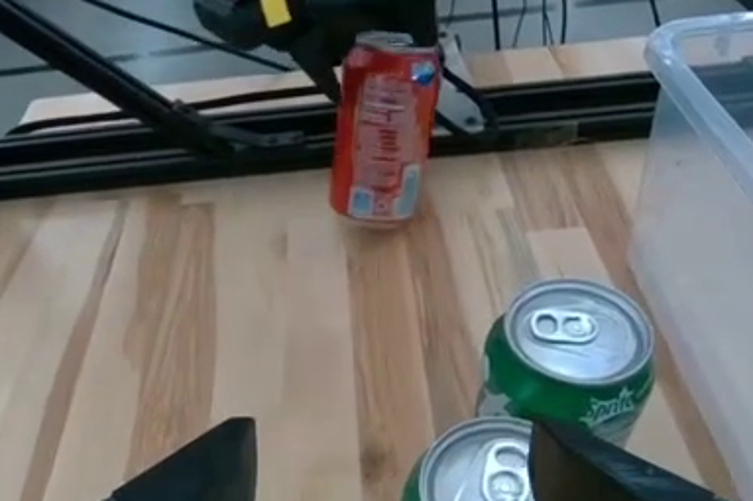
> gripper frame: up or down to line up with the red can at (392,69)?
Move the gripper up.
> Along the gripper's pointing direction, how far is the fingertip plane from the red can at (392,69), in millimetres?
Looks like 329 millimetres.
